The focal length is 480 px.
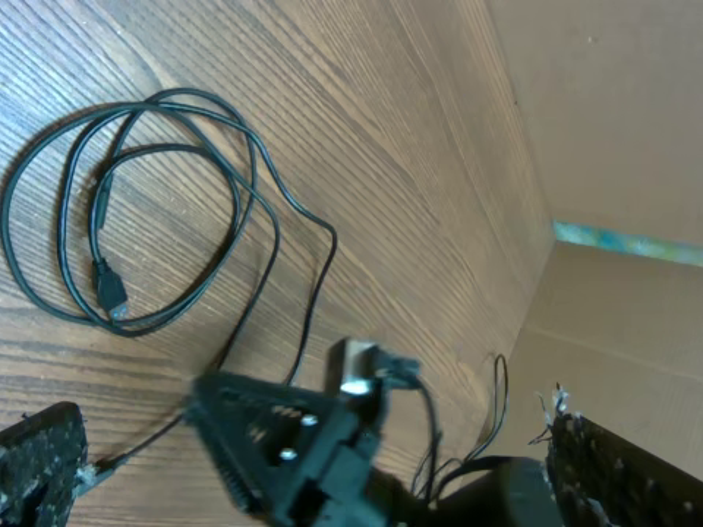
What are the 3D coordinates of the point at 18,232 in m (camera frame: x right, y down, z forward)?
(-0.181, -0.017, 0.247)

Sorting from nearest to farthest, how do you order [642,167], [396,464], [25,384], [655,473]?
[655,473], [25,384], [396,464], [642,167]

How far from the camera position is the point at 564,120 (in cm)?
73.7

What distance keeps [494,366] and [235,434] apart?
2.523ft

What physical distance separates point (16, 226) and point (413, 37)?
0.41 m

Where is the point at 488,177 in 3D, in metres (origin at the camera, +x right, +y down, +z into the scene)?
(0.201, -0.127, 0.717)

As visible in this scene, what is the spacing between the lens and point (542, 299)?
40.69 inches

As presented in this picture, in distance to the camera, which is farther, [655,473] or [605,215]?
[605,215]

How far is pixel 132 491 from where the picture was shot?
13.49 inches

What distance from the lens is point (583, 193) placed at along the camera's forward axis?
89.4 centimetres

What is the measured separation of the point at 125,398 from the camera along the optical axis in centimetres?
32.1

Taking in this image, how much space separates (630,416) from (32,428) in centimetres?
99.8

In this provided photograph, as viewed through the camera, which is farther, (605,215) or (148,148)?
(605,215)

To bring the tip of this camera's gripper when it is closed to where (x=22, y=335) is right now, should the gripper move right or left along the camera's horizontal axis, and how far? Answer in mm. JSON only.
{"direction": "left", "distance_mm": 182}

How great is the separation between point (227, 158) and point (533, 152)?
0.65 m

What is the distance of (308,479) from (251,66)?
279 mm

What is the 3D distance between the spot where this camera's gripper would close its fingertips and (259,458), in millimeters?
171

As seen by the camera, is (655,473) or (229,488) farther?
(229,488)

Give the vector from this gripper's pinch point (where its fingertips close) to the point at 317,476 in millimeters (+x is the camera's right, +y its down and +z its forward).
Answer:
(-12, 77, 152)

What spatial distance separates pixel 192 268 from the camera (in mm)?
342

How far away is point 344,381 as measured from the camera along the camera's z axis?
313 mm

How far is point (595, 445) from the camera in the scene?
83mm

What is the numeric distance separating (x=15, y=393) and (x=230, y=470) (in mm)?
134

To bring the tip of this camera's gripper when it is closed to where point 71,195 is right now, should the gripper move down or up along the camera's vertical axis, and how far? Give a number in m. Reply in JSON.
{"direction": "up", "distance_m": 0.073}

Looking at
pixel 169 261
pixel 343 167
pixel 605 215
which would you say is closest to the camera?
pixel 169 261

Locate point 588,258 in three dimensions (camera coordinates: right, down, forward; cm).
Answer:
(49.6, -1.1, 102.8)

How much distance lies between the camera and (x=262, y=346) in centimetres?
41.9
